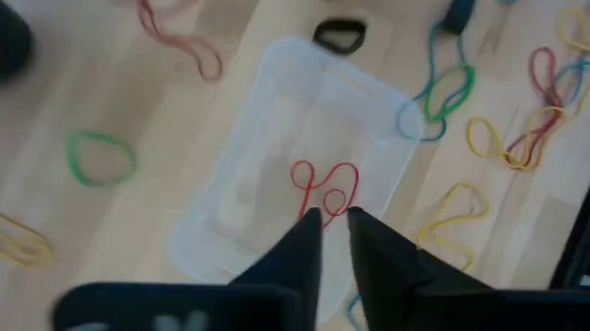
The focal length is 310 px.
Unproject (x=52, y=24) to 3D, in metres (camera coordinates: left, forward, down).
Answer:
(0.234, 0.293, -0.135)

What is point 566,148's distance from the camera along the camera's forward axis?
0.340 metres

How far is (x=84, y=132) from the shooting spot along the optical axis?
0.295m

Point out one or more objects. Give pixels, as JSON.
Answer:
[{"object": "clear bin", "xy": [275, 165]}]

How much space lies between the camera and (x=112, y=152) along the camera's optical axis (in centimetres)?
29.7

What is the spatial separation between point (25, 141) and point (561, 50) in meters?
0.571

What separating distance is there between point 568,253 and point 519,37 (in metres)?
0.252

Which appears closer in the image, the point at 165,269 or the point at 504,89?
the point at 165,269

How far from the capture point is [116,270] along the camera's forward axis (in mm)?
297

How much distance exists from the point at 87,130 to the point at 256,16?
0.662 feet

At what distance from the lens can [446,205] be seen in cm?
32.7

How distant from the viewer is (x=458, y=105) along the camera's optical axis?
1.077 ft

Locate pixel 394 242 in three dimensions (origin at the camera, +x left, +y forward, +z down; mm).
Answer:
(-25, 76, 20)

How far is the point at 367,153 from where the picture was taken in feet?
1.045

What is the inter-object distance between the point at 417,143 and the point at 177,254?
274 mm

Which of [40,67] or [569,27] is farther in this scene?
[569,27]

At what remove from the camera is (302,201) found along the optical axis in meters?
0.311
